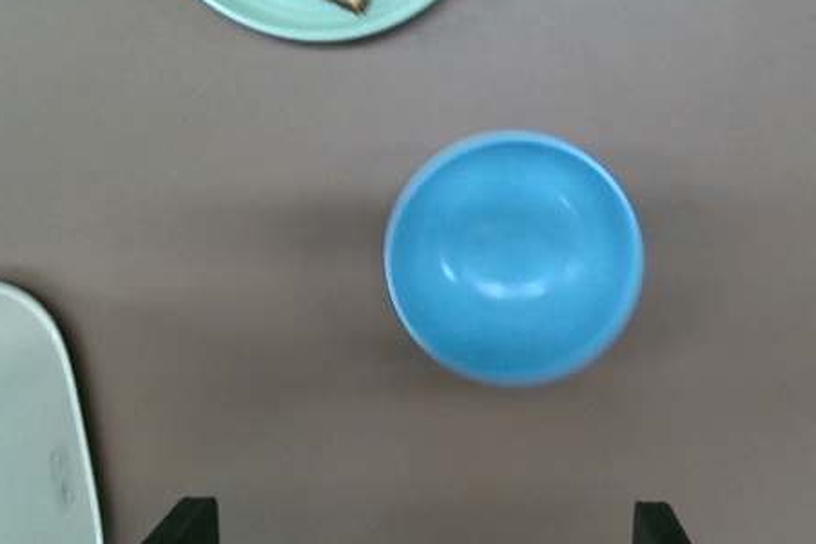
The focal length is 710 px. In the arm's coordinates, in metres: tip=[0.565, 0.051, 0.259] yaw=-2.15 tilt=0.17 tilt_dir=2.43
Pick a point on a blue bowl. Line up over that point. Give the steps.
Blue bowl: pixel (514, 252)
Spot straight below the gripper: (463, 250)
Error right in the image: about 0.029 m
Error up in the image: about -0.002 m
Image right, in the arm's axes = (cos(yaw), sin(yaw)) = (cos(-2.15), sin(-2.15)) = (-0.547, -0.837)
Image up, in the arm's axes = (-sin(yaw), cos(yaw)) = (0.837, -0.547)
Move = error right * image right + error up * image up = 0.029 * (-0.547, -0.837) + (-0.002) * (0.837, -0.547) = (-0.018, -0.023) m
Goal = tip + move = (0.565, 0.051) + (-0.018, -0.023) = (0.547, 0.028) m
Distance to move = sqrt((-0.018)^2 + (-0.023)^2) = 0.029 m
Already lined up (within 0.02 m)? 0.029 >= 0.02, so no
